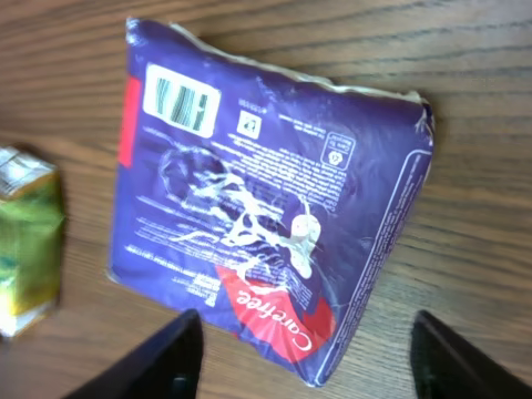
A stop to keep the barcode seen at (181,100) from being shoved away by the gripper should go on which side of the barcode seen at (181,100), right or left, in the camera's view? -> Left.
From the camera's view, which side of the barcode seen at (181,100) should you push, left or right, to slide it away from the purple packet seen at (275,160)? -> Right.
